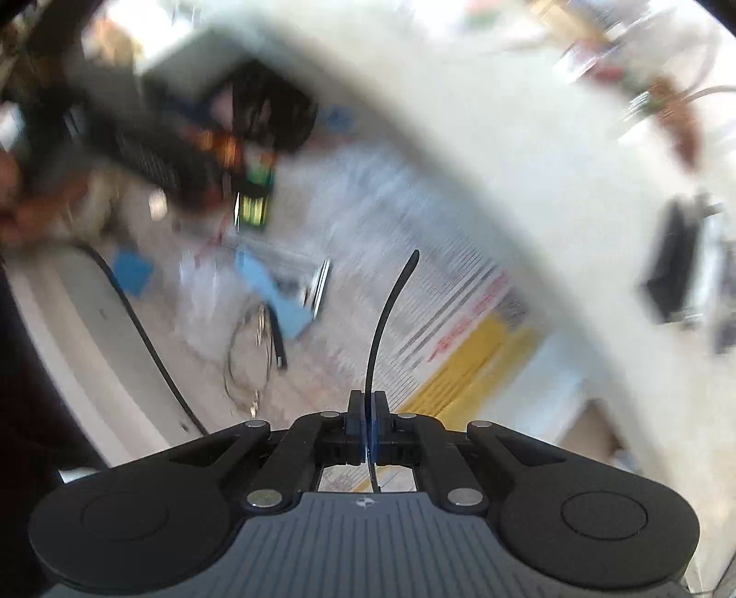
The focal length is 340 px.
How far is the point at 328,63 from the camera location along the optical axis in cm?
18.2

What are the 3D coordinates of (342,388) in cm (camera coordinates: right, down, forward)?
(-2.2, 6.1, 29.9)

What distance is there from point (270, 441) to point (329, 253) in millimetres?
242

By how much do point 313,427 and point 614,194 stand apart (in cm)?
26.9

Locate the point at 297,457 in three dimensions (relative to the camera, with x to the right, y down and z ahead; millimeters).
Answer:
(-16, 31, 73)

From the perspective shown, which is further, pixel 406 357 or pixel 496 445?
pixel 406 357

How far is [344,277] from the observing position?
309 millimetres

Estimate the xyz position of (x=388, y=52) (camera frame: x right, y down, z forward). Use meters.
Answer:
(0.015, -0.186, 0.187)

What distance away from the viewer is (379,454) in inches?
3.74

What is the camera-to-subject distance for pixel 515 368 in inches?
12.58

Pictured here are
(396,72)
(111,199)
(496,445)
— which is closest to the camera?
(496,445)

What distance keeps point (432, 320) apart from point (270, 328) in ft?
0.485

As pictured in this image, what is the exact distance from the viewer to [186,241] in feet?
0.960

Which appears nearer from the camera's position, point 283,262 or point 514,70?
point 514,70

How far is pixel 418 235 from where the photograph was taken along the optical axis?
0.326 meters

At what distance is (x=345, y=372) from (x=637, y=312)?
244mm

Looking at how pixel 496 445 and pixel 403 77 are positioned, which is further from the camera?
pixel 403 77

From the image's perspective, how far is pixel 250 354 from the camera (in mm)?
291

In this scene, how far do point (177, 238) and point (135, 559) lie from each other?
1.043 ft

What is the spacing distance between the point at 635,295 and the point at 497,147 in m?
0.143

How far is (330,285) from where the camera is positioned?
30.7cm

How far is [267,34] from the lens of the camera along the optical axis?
7.15 inches

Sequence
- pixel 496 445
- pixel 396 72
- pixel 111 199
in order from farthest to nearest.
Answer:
pixel 111 199 > pixel 396 72 > pixel 496 445
